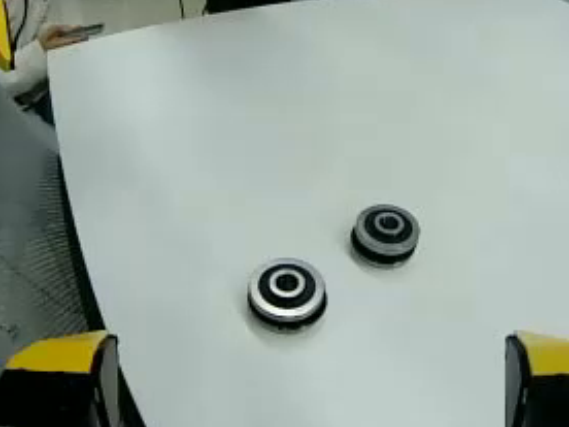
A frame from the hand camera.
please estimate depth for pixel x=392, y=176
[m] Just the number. 0.338
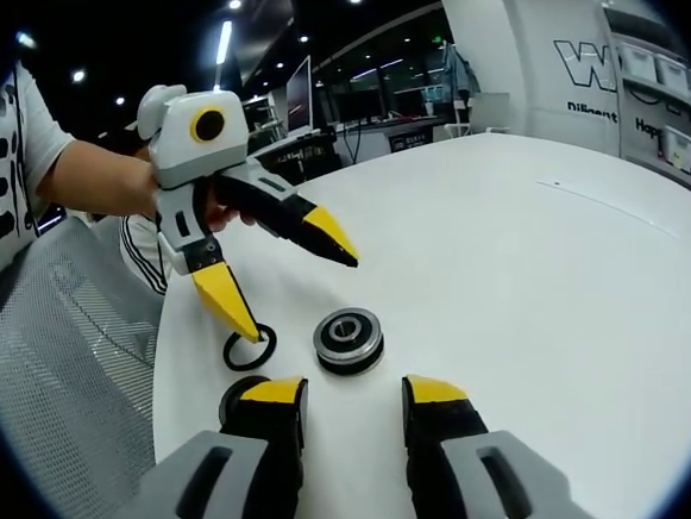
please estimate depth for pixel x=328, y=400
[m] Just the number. 0.125
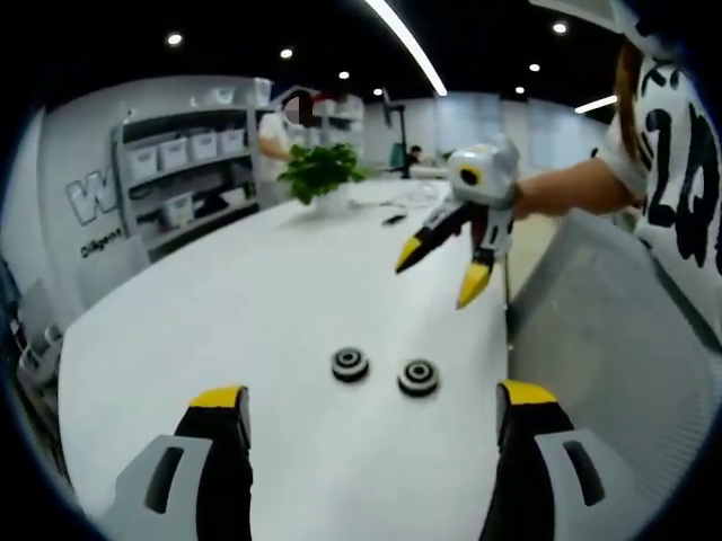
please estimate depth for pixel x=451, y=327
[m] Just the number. 0.313
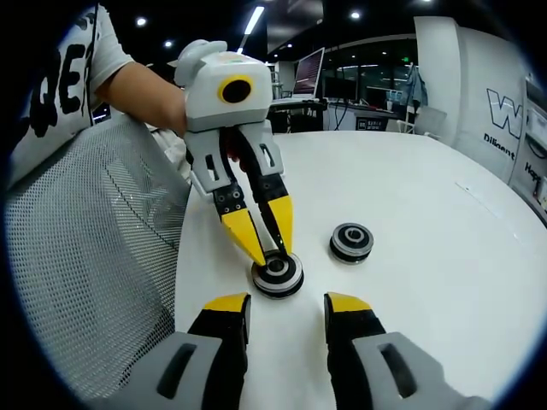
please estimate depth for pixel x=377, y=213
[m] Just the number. 0.217
